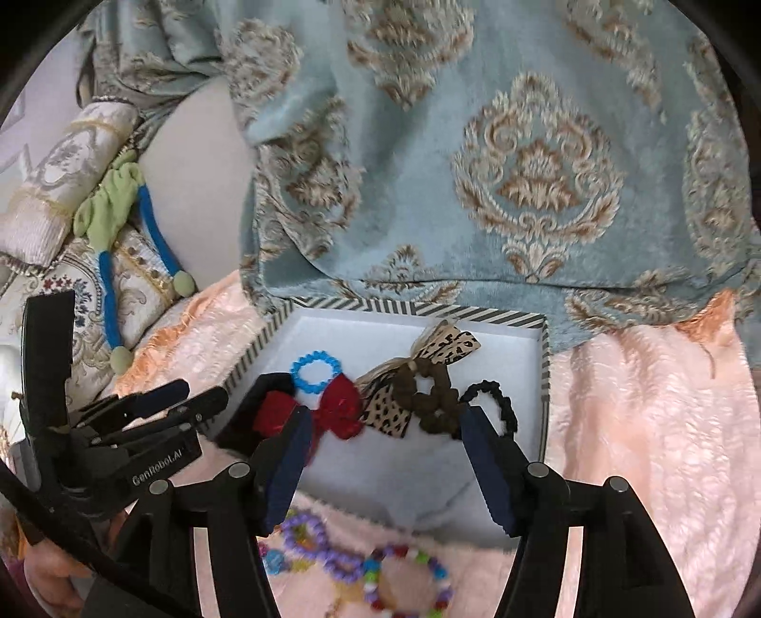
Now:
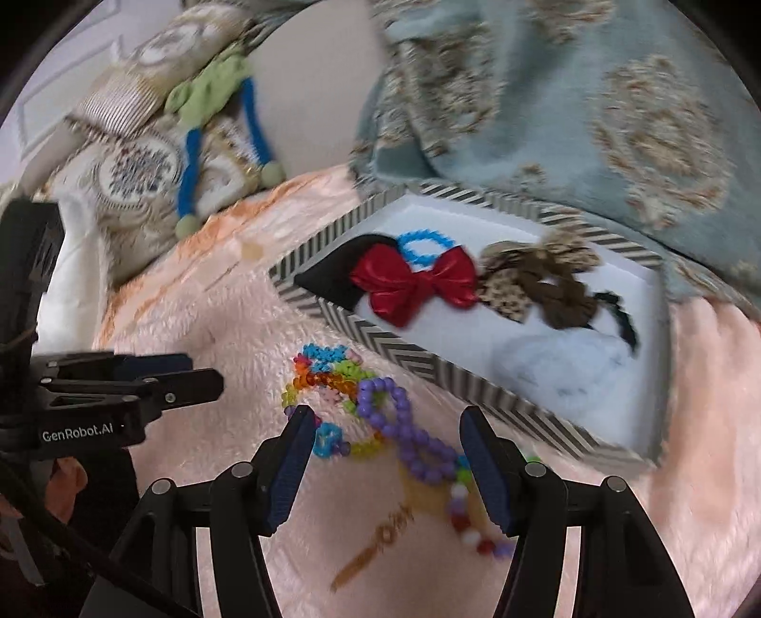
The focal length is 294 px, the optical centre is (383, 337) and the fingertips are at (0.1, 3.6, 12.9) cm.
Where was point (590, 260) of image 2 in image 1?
[466, 349]
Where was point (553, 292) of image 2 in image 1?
[427, 404]
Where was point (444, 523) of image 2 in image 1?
[365, 607]
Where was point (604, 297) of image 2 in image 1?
[481, 388]
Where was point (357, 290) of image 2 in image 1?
[264, 436]
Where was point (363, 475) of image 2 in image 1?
[304, 583]
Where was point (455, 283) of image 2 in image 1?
[339, 416]
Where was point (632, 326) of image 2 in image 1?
[512, 410]
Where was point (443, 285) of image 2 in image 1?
[332, 419]
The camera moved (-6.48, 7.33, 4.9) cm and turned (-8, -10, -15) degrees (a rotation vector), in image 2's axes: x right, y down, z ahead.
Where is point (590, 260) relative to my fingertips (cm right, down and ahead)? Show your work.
In image 1: (466, 349)
Lens distortion: too large to triangulate
Estimated depth ≈ 22.1 cm
Right of the camera ≈ 19.6 cm
Down from the camera ≈ -7.3 cm
Offset = (right, down, depth) - fingertips = (19.6, -7.3, 22.1) - (0.1, 3.6, 12.9) = (19.5, -10.9, 9.2) cm
Between the fingers? no
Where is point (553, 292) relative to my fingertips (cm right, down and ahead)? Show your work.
In image 1: (427, 404)
Lens distortion: too large to triangulate
Estimated depth ≈ 20.2 cm
Right of the camera ≈ 13.4 cm
Down from the camera ≈ -3.6 cm
Offset = (right, down, depth) - fingertips = (13.4, -3.6, 20.2) - (0.1, 3.6, 12.9) = (13.3, -7.2, 7.3) cm
Between the fingers? no
